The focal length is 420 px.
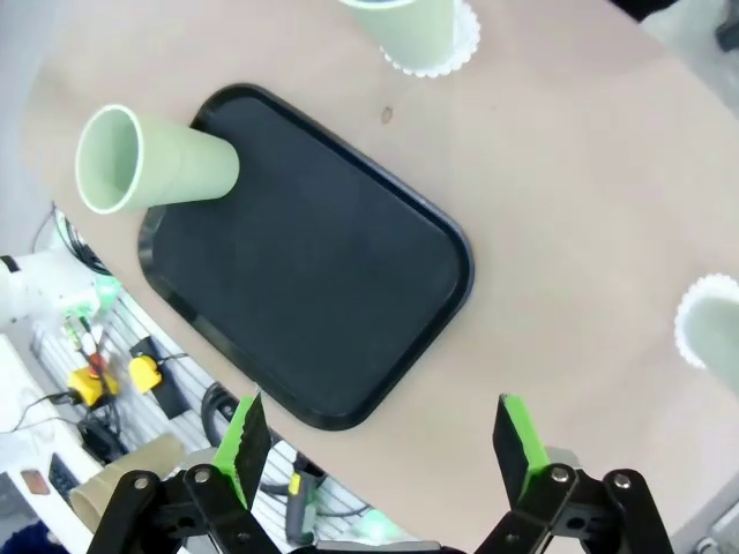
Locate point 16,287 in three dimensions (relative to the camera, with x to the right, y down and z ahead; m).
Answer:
(-0.572, -0.005, 0.500)

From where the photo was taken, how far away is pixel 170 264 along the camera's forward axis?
1.503 ft

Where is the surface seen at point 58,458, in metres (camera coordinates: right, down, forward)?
(-0.752, 0.402, 0.743)

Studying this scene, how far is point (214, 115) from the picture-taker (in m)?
0.409

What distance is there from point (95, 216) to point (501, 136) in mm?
514

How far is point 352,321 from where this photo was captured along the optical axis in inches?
16.32

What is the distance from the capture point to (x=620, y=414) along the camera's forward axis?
14.41 inches

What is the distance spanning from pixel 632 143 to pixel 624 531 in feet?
1.193

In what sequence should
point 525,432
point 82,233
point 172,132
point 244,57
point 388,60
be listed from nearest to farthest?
point 525,432
point 172,132
point 388,60
point 244,57
point 82,233

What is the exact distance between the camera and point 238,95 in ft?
1.300

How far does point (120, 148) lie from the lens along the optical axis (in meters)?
0.315

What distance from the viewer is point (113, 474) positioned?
0.534 m

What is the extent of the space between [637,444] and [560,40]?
0.417 metres

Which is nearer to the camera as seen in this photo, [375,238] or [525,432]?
[525,432]

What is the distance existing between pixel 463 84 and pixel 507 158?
0.263 feet

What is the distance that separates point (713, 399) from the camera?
0.336 metres

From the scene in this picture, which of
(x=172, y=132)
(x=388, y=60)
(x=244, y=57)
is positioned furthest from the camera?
(x=244, y=57)

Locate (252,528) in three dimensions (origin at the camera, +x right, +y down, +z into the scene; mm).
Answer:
(-26, 52, 79)

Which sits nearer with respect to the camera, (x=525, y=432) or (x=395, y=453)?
(x=525, y=432)

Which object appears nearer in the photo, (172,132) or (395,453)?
(172,132)

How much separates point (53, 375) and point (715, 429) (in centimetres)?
122.5

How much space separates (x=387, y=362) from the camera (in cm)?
41.3

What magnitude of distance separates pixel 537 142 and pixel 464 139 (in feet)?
0.220
